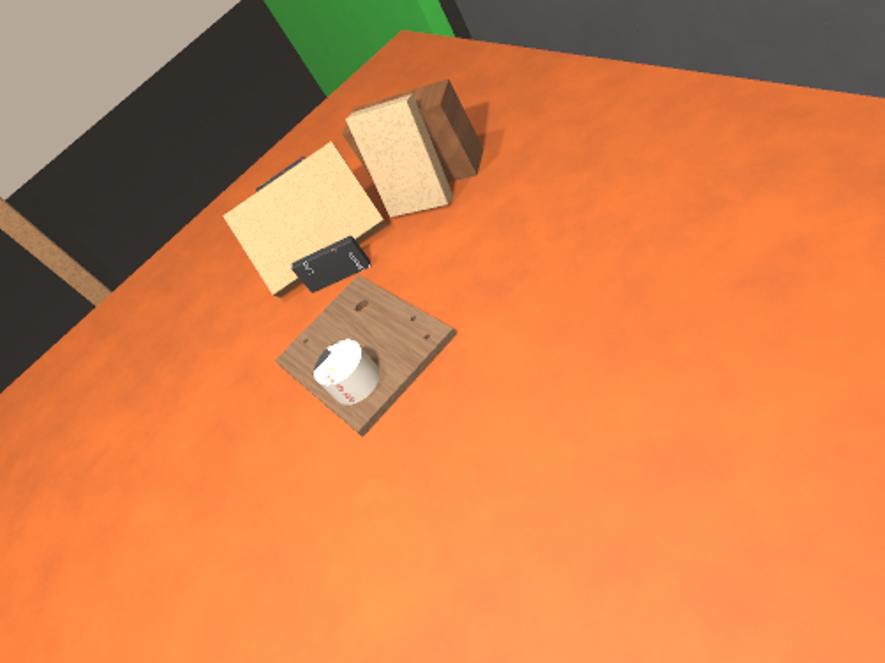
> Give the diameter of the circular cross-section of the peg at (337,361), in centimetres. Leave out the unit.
4.5
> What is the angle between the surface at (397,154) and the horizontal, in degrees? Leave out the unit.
74
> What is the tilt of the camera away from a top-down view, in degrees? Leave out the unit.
47
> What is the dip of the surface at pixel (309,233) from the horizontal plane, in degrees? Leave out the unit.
40
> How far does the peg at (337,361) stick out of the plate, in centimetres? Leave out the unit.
3.0
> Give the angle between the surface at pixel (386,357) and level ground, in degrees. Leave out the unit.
1
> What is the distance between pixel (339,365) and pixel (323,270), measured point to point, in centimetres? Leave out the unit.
15.8
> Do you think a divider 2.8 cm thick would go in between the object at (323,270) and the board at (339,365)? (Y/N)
N.
